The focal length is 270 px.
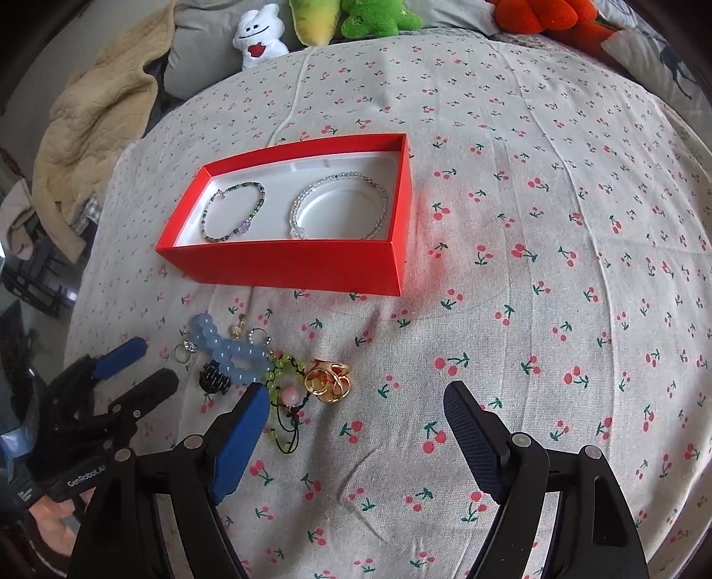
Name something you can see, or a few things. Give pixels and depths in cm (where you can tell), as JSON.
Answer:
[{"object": "green beaded bracelet", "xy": [234, 209]}, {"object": "black clip", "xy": [214, 378], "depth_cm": 16.3}, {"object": "clear beaded bracelet", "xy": [337, 204]}, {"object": "beige blanket", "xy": [97, 120]}, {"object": "yellow-green beaded cord", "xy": [285, 378]}, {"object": "red box", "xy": [285, 262], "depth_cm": 15.1}]

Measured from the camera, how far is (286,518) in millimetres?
124

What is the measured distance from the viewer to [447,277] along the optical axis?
160 millimetres

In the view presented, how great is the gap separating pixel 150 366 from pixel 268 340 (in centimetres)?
13.4

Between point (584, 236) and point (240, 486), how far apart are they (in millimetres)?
292

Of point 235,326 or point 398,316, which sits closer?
point 398,316

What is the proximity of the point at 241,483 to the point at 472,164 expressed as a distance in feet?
0.95

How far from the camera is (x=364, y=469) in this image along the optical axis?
12.9 centimetres

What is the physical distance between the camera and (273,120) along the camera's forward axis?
28.2 centimetres

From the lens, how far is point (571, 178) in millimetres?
158

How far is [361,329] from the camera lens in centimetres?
16.4

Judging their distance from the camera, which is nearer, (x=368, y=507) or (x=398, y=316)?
(x=368, y=507)

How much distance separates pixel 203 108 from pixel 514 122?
1.568 ft

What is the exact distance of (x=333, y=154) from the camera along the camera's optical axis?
0.17 meters

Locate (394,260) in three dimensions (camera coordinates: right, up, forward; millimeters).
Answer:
(18, 26, 130)

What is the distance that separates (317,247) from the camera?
130 mm

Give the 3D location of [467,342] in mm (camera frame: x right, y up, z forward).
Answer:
(61, -16, 144)
